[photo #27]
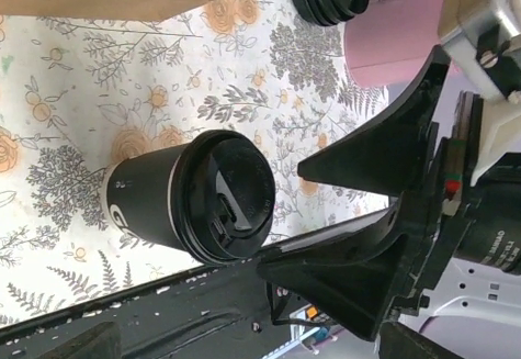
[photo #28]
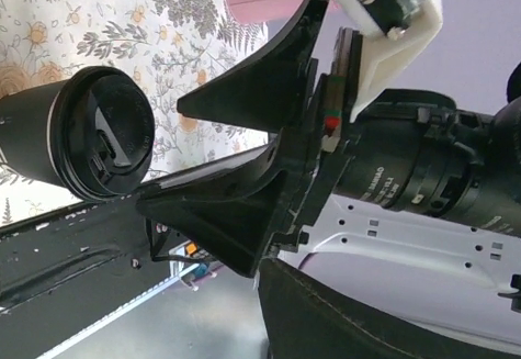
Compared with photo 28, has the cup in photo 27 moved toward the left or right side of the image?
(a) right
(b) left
(a) right

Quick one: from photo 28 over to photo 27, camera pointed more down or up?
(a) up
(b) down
(a) up

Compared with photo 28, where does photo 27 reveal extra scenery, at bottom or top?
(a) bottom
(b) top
(b) top

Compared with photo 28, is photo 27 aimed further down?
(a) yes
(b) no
(b) no

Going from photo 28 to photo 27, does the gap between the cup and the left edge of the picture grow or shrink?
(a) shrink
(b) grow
(b) grow

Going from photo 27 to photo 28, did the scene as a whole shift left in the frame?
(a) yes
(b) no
(a) yes

